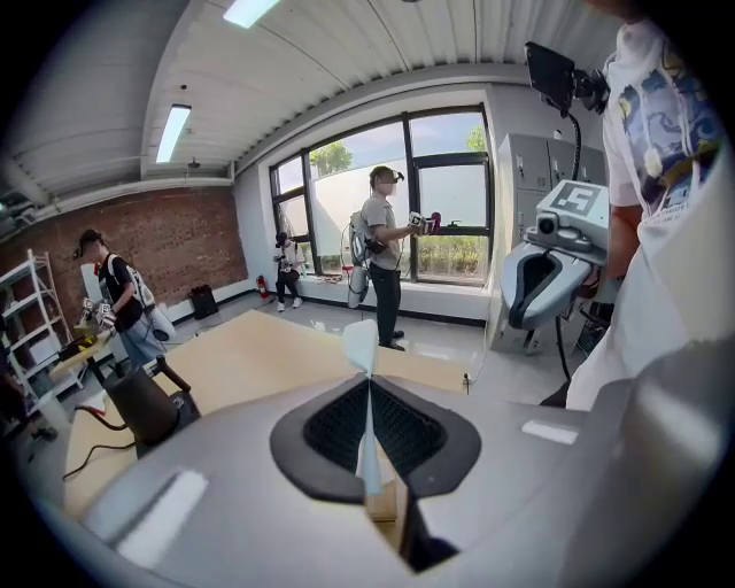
So how far away from us is pixel (x=520, y=306) in this picture?
a. 0.46 m
b. 0.12 m
c. 0.06 m
d. 0.24 m
b
What distance separates pixel (x=433, y=241) from the camera?
a. 4.24 m
b. 2.06 m
c. 1.01 m
d. 0.49 m
b
If you measured straight from pixel (x=255, y=217) to pixel (x=520, y=306) with a ruler, what would you get?
a. 3.98 m
b. 1.96 m
a
Estimate the true distance between pixel (x=304, y=329) and pixel (x=299, y=213).
a. 2.91 m
b. 5.73 m
a
In terms of distance to the camera, which is greater: pixel (x=461, y=193) or pixel (x=255, y=217)?
a. pixel (x=461, y=193)
b. pixel (x=255, y=217)
b
Estimate the distance that separates pixel (x=433, y=241) and pixel (x=461, y=193).
a. 0.67 m
b. 0.31 m
c. 1.46 m
d. 3.15 m
a
Is pixel (x=304, y=329) at less than 1 m from the camera?
a. Yes
b. No
a
